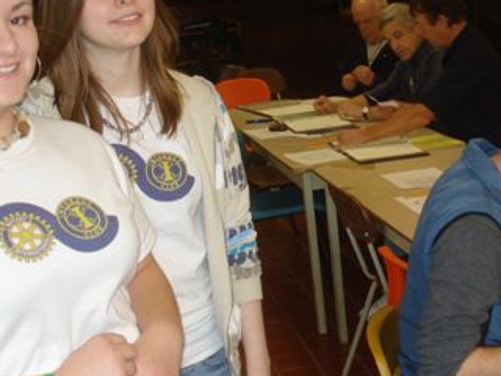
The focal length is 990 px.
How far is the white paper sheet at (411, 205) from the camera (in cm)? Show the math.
Opposite edges: (396, 200), (426, 200)
Real size ~ 11.2 cm
Apparent size = 426 - 396 = 30 px
Depth = focal length * real size / apparent size = 990 * 11.2 / 30 = 369.6 cm
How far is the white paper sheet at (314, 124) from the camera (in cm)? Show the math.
Opposite edges: (286, 128), (350, 121)
Real size ~ 35.5 cm
Apparent size = sqrt((350 - 286)**2 + (128 - 121)**2) = 64 px
Depth = focal length * real size / apparent size = 990 * 35.5 / 64 = 549.1 cm
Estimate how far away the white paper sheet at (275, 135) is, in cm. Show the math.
Opposite edges: (245, 135), (306, 135)
Real size ~ 33.2 cm
Apparent size = 306 - 245 = 61 px
Depth = focal length * real size / apparent size = 990 * 33.2 / 61 = 538.8 cm
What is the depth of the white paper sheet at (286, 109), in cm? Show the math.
Opposite edges: (259, 112), (314, 105)
Real size ~ 34.3 cm
Apparent size = sqrt((314 - 259)**2 + (112 - 105)**2) = 55 px
Depth = focal length * real size / apparent size = 990 * 34.3 / 55 = 617.4 cm
